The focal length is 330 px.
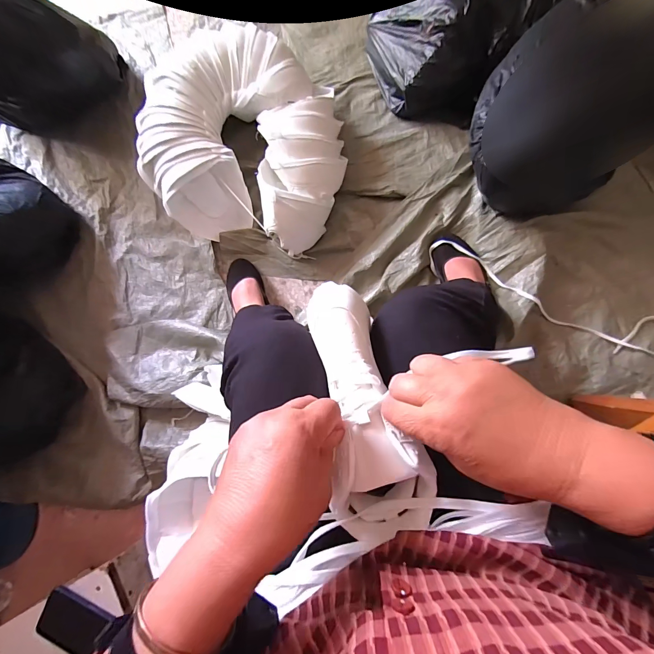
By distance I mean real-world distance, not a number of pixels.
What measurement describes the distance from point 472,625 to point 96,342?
972 mm

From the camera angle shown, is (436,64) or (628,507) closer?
(628,507)

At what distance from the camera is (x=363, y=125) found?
0.867 meters

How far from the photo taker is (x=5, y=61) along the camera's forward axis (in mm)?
731

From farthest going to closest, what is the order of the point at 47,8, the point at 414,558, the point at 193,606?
the point at 47,8 > the point at 414,558 > the point at 193,606

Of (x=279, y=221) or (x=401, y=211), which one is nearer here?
(x=279, y=221)

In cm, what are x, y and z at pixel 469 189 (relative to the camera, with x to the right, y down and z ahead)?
(33.3, -32.1, 78.1)

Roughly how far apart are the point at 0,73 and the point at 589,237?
1.376 m

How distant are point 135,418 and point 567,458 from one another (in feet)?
2.808

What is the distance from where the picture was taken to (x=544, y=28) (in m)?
0.640

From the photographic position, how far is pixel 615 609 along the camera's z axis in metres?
0.262

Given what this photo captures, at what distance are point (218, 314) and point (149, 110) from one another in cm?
48.1

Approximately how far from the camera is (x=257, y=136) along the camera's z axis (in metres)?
0.786

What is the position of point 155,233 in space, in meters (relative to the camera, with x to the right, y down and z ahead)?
(-0.465, -0.253, 0.907)

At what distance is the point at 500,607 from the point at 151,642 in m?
0.202

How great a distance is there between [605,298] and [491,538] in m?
0.734

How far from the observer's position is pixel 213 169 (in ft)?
2.578

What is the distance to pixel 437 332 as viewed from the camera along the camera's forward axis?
335mm

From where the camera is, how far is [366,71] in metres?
0.884

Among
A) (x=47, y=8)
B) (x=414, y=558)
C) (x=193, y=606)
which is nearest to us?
(x=193, y=606)

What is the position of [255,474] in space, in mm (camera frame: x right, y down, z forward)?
(-47, 97, 219)

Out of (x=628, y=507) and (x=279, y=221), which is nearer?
(x=628, y=507)

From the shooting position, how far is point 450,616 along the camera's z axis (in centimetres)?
19.2
